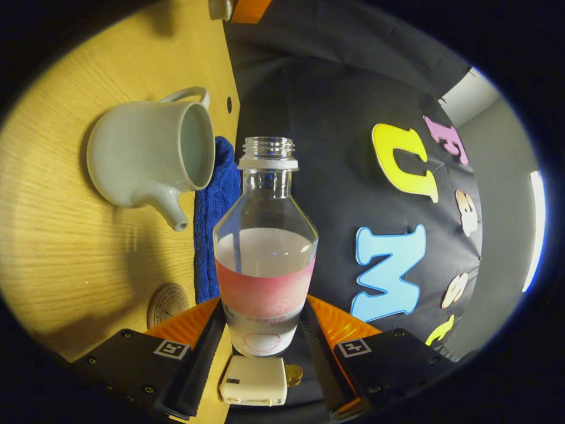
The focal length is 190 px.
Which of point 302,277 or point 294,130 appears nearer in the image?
point 302,277

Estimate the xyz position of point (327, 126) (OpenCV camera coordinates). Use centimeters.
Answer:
(16.6, -34.1, 59.2)

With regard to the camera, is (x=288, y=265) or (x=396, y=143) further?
(x=396, y=143)

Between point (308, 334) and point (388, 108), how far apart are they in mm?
955

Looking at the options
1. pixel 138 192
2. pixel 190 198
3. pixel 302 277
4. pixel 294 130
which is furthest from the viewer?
pixel 294 130

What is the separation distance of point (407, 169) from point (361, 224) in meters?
0.339

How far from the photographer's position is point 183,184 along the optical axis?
0.078 metres

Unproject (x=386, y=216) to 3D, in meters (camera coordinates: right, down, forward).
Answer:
(0.333, 0.013, 0.534)

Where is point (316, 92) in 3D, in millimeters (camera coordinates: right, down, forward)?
(157, -561, 631)

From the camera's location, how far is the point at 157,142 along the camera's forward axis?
6.3cm

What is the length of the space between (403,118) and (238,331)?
0.992 meters

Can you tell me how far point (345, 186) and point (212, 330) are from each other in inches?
21.46

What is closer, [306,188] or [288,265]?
[288,265]

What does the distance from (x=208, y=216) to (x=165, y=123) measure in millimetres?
195

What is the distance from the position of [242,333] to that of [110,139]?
155 mm

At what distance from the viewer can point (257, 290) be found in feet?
0.281

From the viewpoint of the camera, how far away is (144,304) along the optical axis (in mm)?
98

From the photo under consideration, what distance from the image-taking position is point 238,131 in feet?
1.899

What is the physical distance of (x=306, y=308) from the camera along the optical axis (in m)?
0.117

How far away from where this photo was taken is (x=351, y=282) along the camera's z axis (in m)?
0.483

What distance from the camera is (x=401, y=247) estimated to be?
1.683 ft

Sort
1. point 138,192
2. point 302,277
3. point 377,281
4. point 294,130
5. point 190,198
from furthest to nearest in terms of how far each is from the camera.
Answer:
point 294,130
point 377,281
point 190,198
point 302,277
point 138,192

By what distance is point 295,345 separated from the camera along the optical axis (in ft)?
1.424
